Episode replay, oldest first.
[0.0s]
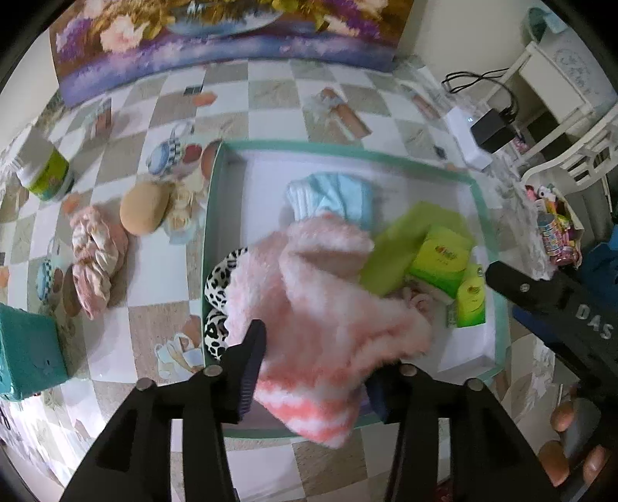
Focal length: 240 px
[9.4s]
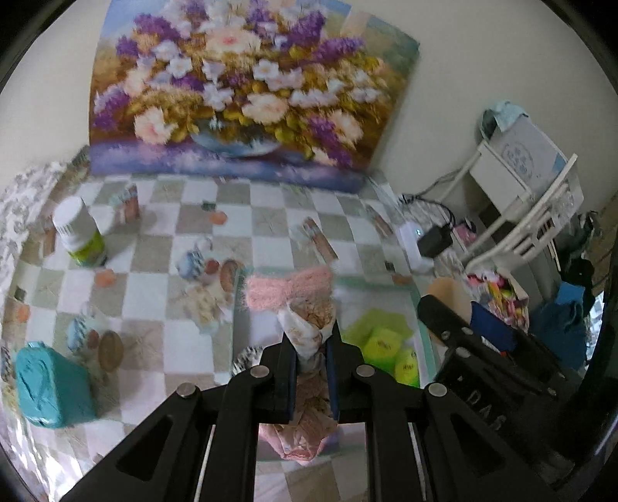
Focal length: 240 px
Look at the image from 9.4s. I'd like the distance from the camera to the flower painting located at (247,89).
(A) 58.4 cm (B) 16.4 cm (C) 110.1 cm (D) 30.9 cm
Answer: (D)
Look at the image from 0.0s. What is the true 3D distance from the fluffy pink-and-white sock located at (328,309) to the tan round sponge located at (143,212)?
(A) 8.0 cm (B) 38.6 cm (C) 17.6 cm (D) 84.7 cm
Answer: (C)
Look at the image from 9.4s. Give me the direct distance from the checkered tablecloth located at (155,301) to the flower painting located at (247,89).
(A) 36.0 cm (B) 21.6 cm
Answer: (A)
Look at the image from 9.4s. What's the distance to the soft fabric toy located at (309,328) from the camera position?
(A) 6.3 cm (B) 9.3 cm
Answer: (B)
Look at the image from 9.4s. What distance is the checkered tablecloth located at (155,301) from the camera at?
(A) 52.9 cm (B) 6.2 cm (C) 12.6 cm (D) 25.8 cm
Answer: (D)
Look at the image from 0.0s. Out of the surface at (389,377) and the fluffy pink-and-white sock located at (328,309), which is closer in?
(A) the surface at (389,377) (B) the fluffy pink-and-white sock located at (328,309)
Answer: (A)
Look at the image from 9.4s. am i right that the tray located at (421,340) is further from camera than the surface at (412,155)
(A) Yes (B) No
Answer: (B)
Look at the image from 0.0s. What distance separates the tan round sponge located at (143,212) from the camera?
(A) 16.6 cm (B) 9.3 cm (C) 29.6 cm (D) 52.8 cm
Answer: (A)
